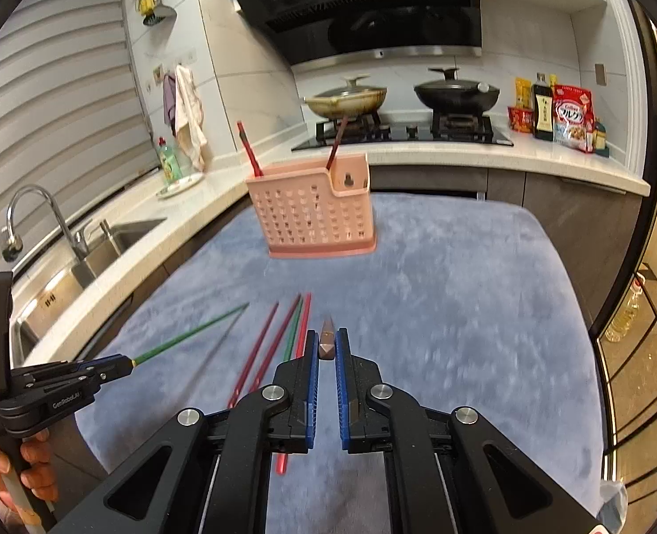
<question>Does the point at x=180, y=305 lie beyond 100 centimetres of the camera? Reply YES or NO.</question>
<answer>NO</answer>
<question>What's the distance to the point at x=242, y=118 from the camera position? Answer in a sentence.</question>
<answer>The camera is separated from the point at x=242, y=118 by 88.4 centimetres.</answer>
<question>Any idea how far the point at x=257, y=124 is from the point at x=542, y=325? Answer in a sentence.</question>
<answer>The point at x=257, y=124 and the point at x=542, y=325 are 110.0 centimetres apart.</answer>
<question>Please compute the straight-line distance between the point at x=242, y=118 and the point at x=493, y=231. Answer in a sentence.</question>
<answer>The point at x=493, y=231 lies at a distance from the point at x=242, y=118 of about 91.2 centimetres.</answer>
<question>Tell me the distance between the camera and the point at x=546, y=352. Tell me briefly.</question>
<answer>The point at x=546, y=352 is at a depth of 22.4 centimetres.</answer>
<question>What is the distance between the camera and the point at x=257, y=124? Answer in a sentence.</question>
<answer>The point at x=257, y=124 has a depth from the camera of 96.6 centimetres.</answer>
<question>If you stretched a string from the point at x=546, y=352 straight to the point at x=180, y=305, how long would it be? Answer in a sentence.</question>
<answer>Taking depth into account, the point at x=546, y=352 and the point at x=180, y=305 are 52.7 centimetres apart.</answer>
